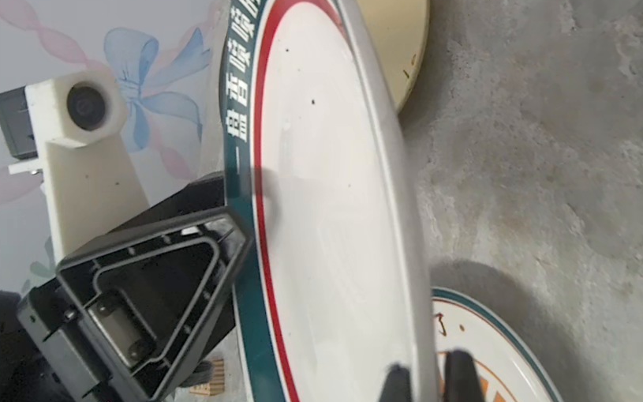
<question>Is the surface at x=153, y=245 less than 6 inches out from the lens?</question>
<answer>no</answer>
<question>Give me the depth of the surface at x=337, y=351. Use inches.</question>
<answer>about 6.8 inches</answer>
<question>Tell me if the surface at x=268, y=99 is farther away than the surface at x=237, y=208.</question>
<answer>no</answer>
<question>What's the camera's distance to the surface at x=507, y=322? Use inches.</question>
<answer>about 9.9 inches</answer>
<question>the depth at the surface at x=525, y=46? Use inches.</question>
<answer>about 10.0 inches</answer>
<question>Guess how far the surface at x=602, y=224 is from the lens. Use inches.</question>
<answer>about 8.8 inches</answer>
